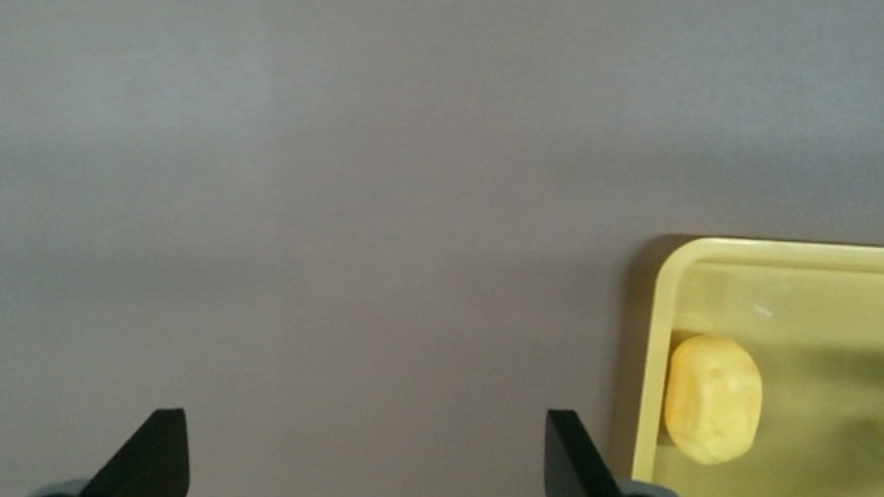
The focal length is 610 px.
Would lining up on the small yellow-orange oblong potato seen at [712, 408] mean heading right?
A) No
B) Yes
B
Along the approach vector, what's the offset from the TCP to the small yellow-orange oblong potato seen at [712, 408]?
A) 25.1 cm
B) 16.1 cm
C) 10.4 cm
A
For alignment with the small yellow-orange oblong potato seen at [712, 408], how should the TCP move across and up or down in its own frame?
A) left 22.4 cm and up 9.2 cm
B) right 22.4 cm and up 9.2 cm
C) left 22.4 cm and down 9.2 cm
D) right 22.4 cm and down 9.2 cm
D
